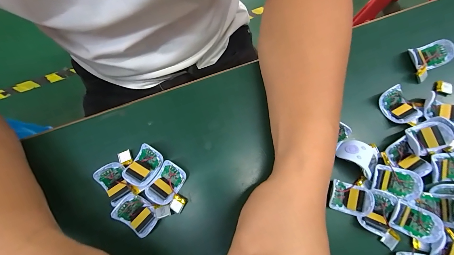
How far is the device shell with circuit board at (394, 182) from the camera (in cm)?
22.4
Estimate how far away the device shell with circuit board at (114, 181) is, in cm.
23.6
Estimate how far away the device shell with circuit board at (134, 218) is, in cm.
22.6
